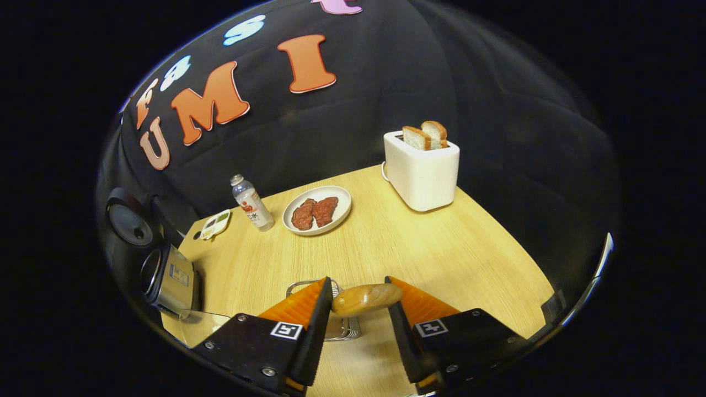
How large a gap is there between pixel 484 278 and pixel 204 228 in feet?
3.07

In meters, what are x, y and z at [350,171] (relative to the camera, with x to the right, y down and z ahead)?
(-0.012, -0.140, 0.700)

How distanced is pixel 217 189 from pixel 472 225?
92.9 centimetres

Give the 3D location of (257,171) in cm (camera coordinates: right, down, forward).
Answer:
(-38.3, -13.8, 62.6)

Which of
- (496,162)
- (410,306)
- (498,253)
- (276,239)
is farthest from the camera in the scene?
(496,162)

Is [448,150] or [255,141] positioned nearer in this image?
[448,150]

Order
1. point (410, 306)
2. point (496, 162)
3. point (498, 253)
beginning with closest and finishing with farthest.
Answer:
1. point (410, 306)
2. point (498, 253)
3. point (496, 162)

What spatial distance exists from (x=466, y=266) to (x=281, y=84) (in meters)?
0.76

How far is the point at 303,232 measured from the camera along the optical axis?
1.350ft

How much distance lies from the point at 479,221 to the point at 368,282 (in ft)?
0.92

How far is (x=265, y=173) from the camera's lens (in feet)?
2.10

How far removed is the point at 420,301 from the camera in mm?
96

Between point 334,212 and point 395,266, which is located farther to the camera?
point 334,212

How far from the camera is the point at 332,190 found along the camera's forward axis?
1.802 feet

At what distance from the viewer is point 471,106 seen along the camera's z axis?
0.48 m

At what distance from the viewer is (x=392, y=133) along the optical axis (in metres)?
0.46

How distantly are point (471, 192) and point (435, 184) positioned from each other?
516 millimetres

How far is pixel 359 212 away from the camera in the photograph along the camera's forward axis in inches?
18.13

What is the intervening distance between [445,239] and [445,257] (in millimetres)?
51

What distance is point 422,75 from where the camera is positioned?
0.47 metres

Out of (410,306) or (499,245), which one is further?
(499,245)

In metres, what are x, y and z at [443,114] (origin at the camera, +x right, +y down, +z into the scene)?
(0.376, -0.412, 0.586)

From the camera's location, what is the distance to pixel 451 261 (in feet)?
0.89
